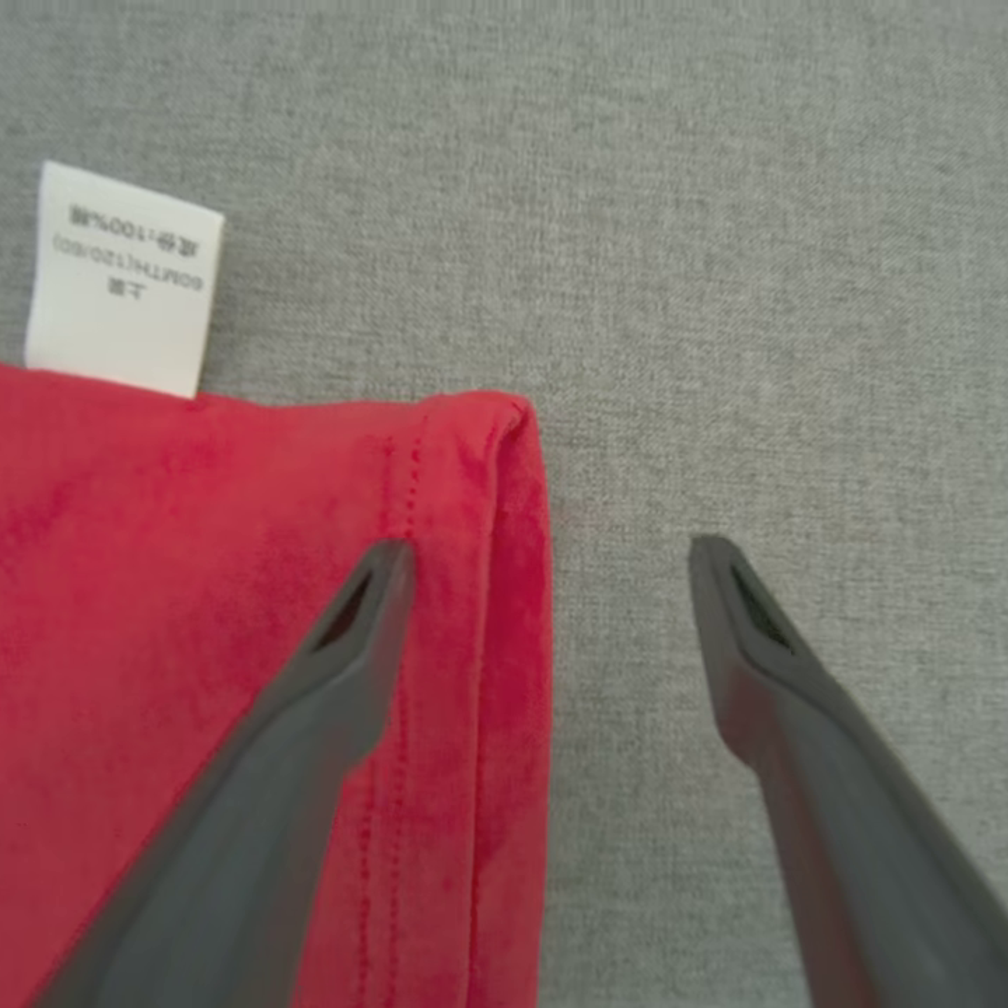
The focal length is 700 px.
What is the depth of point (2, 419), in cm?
11.4
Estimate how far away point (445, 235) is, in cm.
13.6
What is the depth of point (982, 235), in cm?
15.7
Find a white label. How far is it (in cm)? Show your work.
Position in the image: (126, 242)
Endpoints: (103, 378), (135, 186)
Size in the image = √((135 − 103)² + (378 − 186)²) = 195 px
Actual size ≈ 3.2 cm
Depth = focal length × actual size ÷ size in the image = 700 × 3.2 ÷ 195 = 11.5 cm
